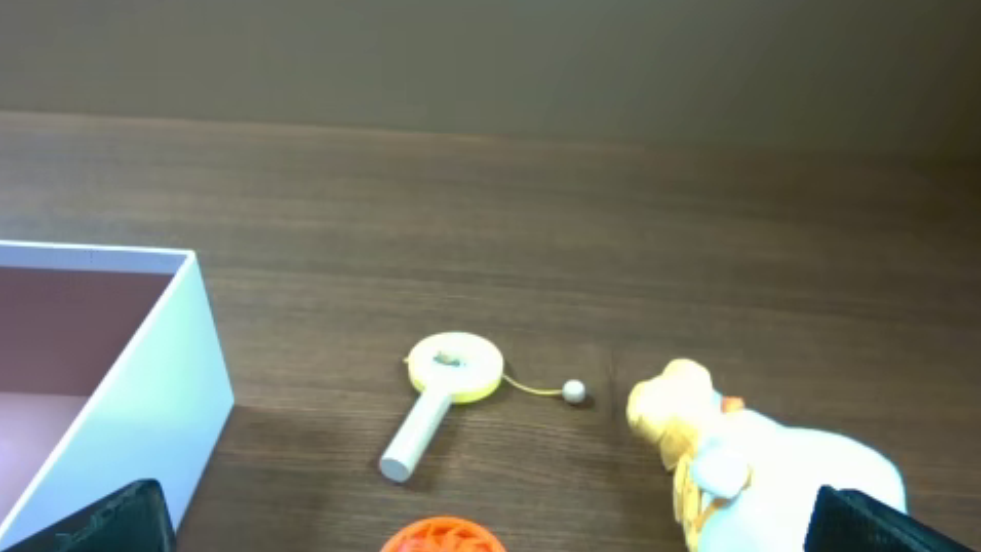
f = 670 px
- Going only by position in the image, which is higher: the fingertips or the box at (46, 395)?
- The box at (46, 395).
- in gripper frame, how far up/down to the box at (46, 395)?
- 12.3 centimeters down.
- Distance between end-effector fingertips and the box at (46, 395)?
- Roughly 33.1 centimeters.
